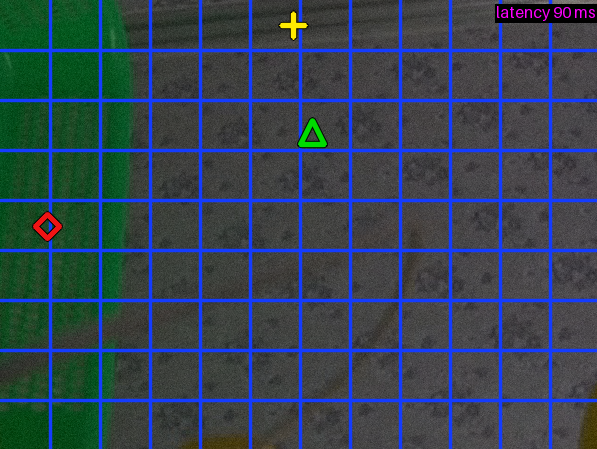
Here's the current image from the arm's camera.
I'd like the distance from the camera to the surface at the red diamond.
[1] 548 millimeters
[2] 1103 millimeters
1
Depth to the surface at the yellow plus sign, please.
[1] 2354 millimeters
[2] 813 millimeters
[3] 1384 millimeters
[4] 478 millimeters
2
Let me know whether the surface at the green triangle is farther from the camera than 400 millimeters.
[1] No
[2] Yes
2
